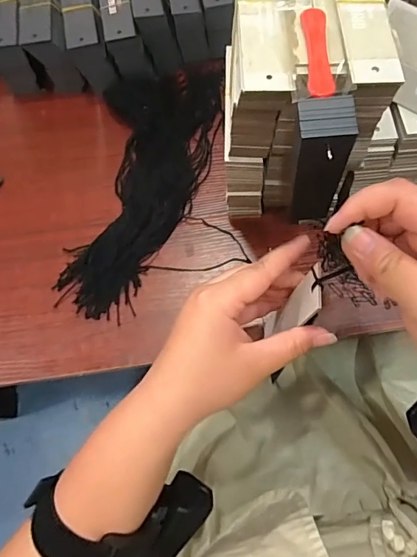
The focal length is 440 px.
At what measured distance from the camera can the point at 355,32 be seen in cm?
24.7

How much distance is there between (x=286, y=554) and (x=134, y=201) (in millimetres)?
310

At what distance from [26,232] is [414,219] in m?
0.37

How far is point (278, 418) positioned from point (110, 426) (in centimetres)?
28.3

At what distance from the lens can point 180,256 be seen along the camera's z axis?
1.451 feet

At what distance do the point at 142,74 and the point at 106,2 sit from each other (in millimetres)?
82

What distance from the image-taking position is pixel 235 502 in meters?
0.47

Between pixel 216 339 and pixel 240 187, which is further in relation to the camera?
pixel 240 187

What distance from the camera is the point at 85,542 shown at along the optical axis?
31.0 cm

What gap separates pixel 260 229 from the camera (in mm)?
441

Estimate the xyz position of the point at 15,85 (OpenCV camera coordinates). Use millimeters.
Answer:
(-211, -213, 487)

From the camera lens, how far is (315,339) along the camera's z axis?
301mm

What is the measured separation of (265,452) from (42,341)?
0.859ft

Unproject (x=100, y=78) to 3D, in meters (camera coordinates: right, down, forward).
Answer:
(-0.119, -0.221, 0.478)

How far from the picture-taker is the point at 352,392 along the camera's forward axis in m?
0.59

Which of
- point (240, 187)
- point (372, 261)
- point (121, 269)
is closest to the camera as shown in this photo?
point (372, 261)

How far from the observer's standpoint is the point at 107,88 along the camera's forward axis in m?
0.49

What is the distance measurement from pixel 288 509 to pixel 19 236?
0.34 meters

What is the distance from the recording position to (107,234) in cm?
43.4

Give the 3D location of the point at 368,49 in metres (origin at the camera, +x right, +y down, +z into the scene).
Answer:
(0.097, -0.140, 0.243)

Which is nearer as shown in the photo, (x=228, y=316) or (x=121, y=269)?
(x=228, y=316)

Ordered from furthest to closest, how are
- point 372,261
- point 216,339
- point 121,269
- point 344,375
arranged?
1. point 344,375
2. point 121,269
3. point 216,339
4. point 372,261

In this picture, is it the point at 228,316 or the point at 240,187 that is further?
the point at 240,187
